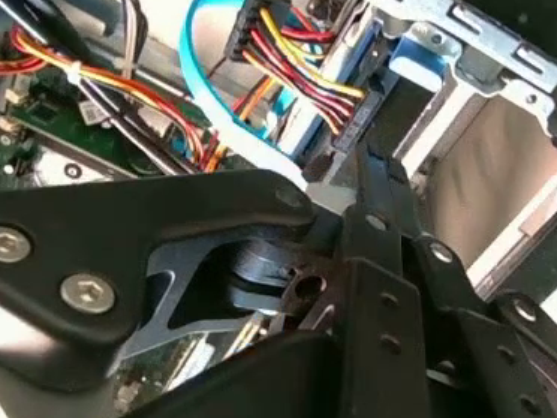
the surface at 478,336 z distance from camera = 94 mm
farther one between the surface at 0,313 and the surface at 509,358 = the surface at 509,358
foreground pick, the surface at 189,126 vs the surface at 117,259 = the surface at 117,259
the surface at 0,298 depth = 71 mm
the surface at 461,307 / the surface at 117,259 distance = 65 mm
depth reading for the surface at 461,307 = 111 mm
